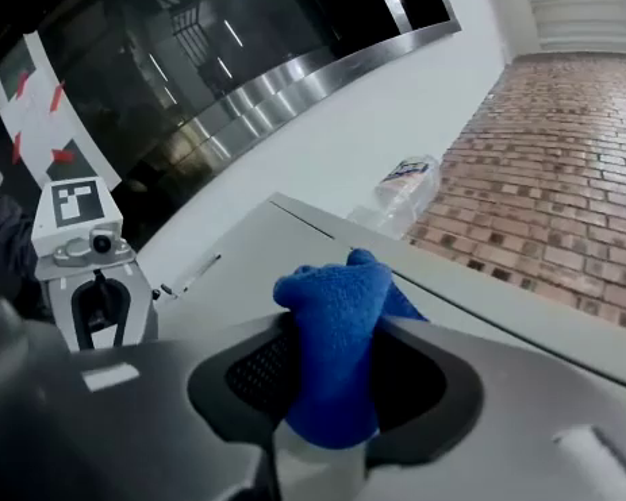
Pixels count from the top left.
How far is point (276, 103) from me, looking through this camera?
About 16.6 inches.
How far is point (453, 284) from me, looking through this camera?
About 5.1 inches.
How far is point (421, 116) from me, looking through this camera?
About 27.4 inches.
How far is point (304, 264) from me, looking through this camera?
About 9.5 inches.
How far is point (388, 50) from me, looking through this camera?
About 19.0 inches.
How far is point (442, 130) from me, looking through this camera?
About 31.5 inches.
